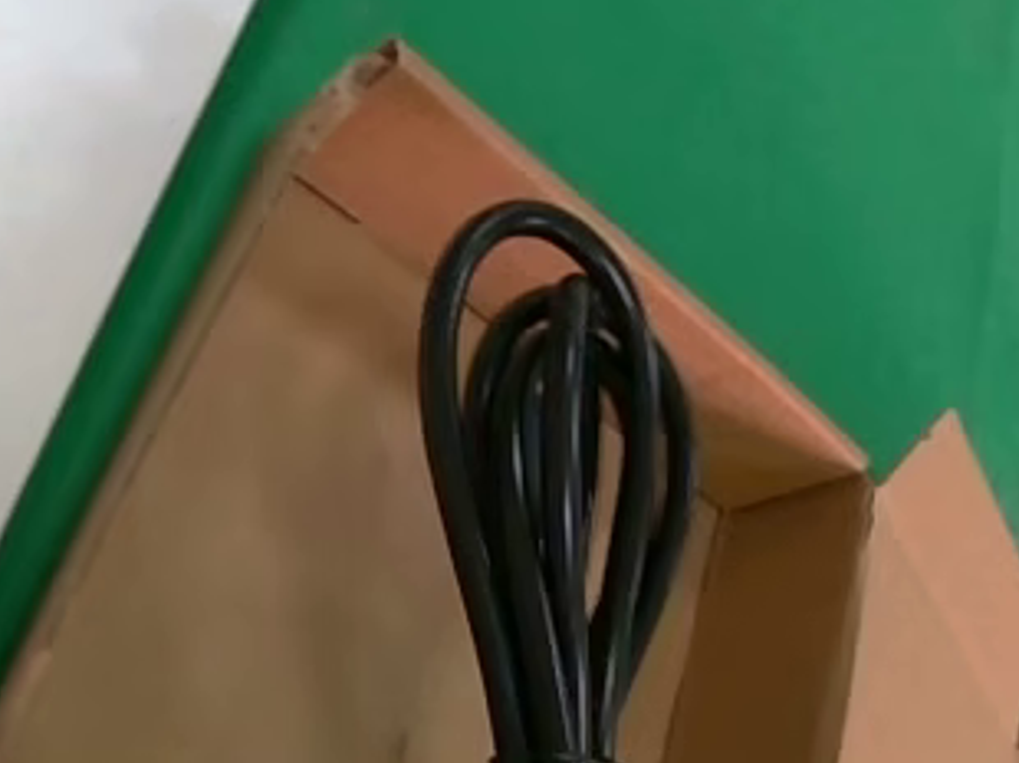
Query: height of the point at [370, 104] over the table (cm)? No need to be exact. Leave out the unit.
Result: 3
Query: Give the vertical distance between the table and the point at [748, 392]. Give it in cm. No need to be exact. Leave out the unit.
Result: 4
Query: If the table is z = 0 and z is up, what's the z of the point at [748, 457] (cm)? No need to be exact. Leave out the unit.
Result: 2
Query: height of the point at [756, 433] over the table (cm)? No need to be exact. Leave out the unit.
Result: 3
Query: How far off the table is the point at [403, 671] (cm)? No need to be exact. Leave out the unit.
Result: 0
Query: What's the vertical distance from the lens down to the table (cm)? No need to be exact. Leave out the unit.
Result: 24
